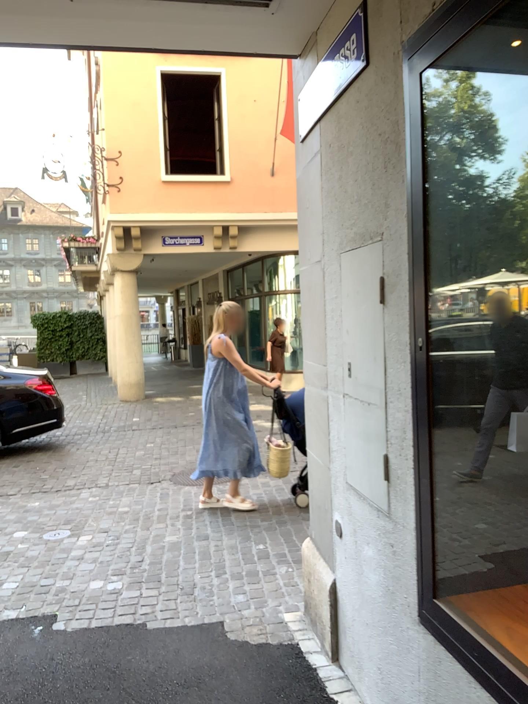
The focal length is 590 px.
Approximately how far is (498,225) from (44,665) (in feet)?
8.45

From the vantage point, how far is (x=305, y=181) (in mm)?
2660

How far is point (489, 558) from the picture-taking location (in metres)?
1.74

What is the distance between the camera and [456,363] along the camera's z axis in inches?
66.3

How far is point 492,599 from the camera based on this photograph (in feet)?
5.40

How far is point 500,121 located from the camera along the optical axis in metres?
1.68

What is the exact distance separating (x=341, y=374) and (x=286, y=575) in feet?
5.68

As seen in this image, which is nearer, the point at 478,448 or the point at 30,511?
the point at 478,448

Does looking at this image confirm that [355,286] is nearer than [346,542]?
Yes

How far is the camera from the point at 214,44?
2.40 metres

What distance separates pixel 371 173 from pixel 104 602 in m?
2.68

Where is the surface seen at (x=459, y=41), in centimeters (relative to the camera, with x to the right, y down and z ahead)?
(48, -76, 145)

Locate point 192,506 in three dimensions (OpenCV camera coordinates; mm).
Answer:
(-608, 1307, 4941)

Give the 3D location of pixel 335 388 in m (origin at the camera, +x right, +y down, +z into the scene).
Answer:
(0.29, 0.15, 2.39)

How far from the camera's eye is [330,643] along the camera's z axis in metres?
2.53

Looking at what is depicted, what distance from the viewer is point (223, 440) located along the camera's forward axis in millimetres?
4773

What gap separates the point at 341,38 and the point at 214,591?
110 inches

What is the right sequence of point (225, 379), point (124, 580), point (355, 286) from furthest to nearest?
point (225, 379) > point (124, 580) > point (355, 286)

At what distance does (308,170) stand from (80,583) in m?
2.70

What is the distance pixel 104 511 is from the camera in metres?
4.81

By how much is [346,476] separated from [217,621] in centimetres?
122

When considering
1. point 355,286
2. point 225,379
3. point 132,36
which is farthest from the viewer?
point 225,379
